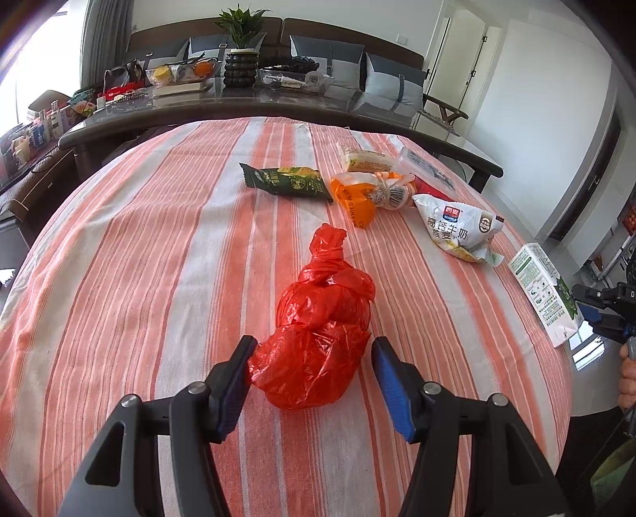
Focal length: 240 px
To slide the orange-striped cloth at [162, 261] away from the centre of the photo, which side of it should you push on, right or left? Right
Would you need to add to the orange-striped cloth at [162, 261]'s x-coordinate to reach the centre's x? Yes
